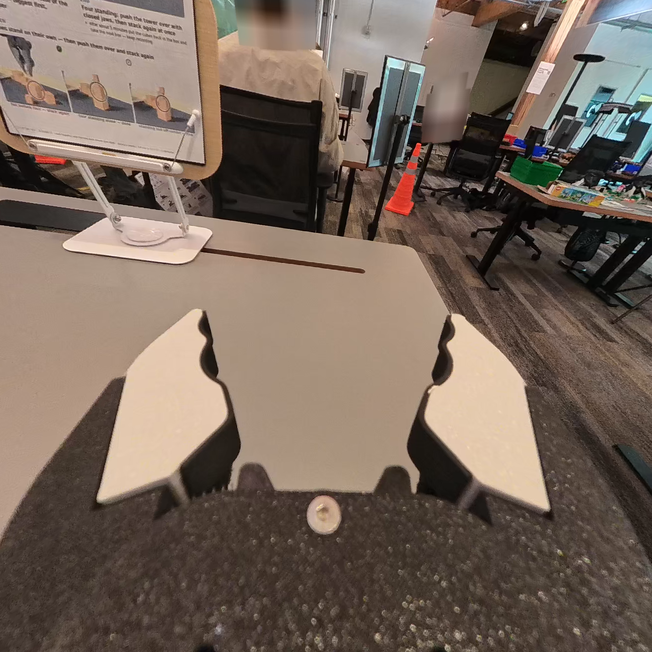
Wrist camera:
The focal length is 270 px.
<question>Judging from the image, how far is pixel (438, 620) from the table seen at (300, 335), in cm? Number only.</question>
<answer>38.1</answer>
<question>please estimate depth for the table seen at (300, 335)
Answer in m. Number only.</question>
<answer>0.414</answer>
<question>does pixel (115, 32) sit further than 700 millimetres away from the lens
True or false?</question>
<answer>False.</answer>
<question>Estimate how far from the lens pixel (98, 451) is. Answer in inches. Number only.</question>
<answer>2.5</answer>
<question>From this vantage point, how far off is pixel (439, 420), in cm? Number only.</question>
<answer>7.1</answer>
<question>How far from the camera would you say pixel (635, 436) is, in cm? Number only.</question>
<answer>131.7</answer>
